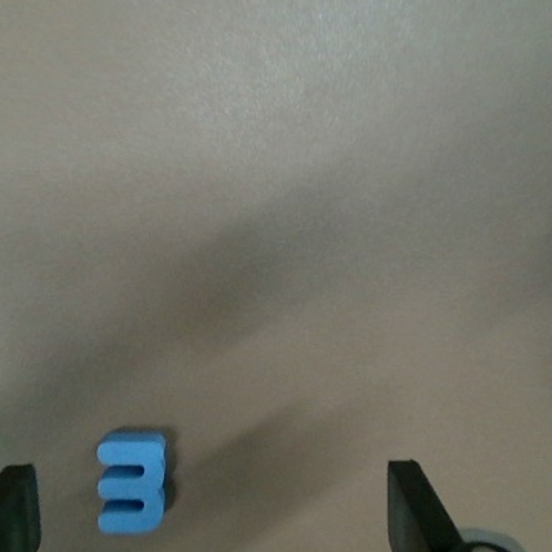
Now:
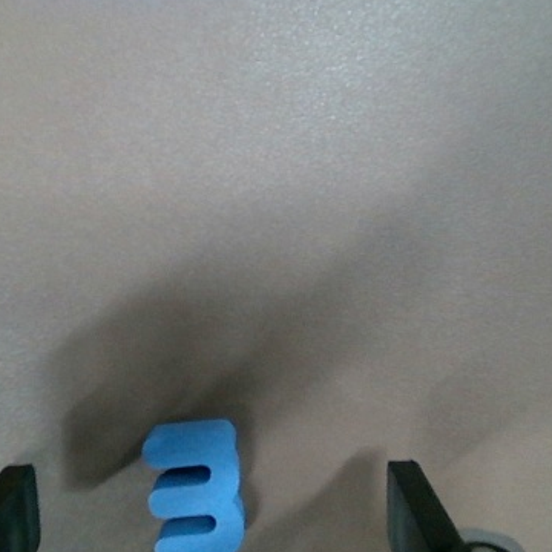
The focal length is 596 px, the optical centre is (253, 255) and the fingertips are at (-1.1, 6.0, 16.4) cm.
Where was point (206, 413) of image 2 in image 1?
[146, 428]
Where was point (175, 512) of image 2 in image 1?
[115, 496]
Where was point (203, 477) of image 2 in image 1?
[138, 473]
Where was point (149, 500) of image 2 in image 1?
[98, 486]
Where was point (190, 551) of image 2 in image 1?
[123, 523]
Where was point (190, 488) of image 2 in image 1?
[128, 480]
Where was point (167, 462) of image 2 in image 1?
[114, 460]
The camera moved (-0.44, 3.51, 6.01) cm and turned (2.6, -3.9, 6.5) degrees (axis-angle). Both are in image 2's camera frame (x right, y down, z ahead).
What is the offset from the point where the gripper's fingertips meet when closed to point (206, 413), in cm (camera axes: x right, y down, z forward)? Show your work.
Match in image 1: (146, 428)
Lens distortion: small
Corrected for the turn = (146, 428) rotated by (-2.6, 3.9, -6.5) degrees = (208, 465)
Disparity in y = 465 - 413 = 52 px
Pixels from centre = 465 - 255 = 210 px
Depth = (focal length * move down - pixels from centre * move ahead) / disparity = (596 * 3.51 - 210 * 6.01) / 52 = (2091.96 - 1262.1) / 52 = 829.86 / 52 = 16.0 cm
Right of the camera = (x - centre x) * depth / focal length = (206 - 253) * 16.0 / 596 = -1.3 cm
Down from the camera = (y - centre y) * depth / focal length = (413 - 255) * 16.0 / 596 = 4.2 cm
From the fingertips = (right, down, depth) - fingertips = (-1.3, 4.2, 16.0) - (-1.1, 6.0, 16.4) = (-0.2, -1.8, -0.4) cm
Between the fingers? maybe
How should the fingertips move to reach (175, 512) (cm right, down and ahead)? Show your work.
Match in image 1: (115, 496)
Lens distortion: small
Corrected for the turn = (115, 496) rotated by (-2.6, 3.9, -6.5) degrees = (185, 537)
Disparity in y = 537 - 512 = 25 px
Pixels from centre = 537 - 255 = 282 px
Depth = (focal length * move down - pixels from centre * move ahead) / disparity = (596 * 3.51 - 282 * 6.01) / 25 = (2091.96 - 1694.82) / 25 = 397.14 / 25 = 15.9 cm
Right of the camera = (x - centre x) * depth / focal length = (175 - 253) * 15.9 / 596 = -2.1 cm
Down from the camera = (y - centre y) * depth / focal length = (512 - 255) * 15.9 / 596 = 6.9 cm
From the fingertips = (right, down, depth) - fingertips = (-2.1, 6.9, 15.9) - (-1.1, 6.0, 16.4) = (-1.0, 0.9, -0.5) cm
Between the fingers? yes
